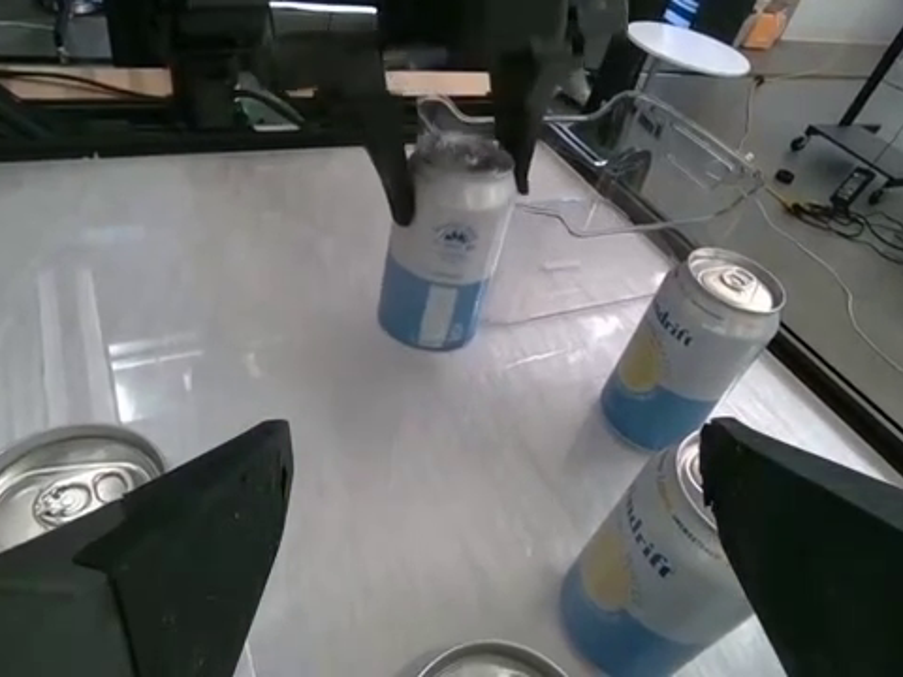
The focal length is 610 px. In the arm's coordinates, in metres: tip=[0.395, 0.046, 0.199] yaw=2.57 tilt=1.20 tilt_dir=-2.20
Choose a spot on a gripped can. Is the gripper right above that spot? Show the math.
Gripped can: pixel (437, 283)
Going straight down, the gripper lands: below the image
Error right in the image ≈ 0.005 m
Error up in the image ≈ 0.215 m
Image right, in the arm's axes = (cos(yaw), sin(yaw)) = (cos(2.57), sin(2.57)) = (-0.841, 0.541)
Image up, in the arm's axes = (-sin(yaw), cos(yaw)) = (-0.541, -0.841)
Move = error right * image right + error up * image up = 0.005 * (-0.841, 0.541) + 0.215 * (-0.541, -0.841) = (-0.121, -0.178) m
Target = tip + move = (0.395, 0.046) + (-0.121, -0.178) = (0.274, -0.132) m
Length of the move = sqrt((-0.121)^2 + (-0.178)^2) = 0.215 m
Lined up (within 0.02 m)? 0.215 >= 0.02, so no
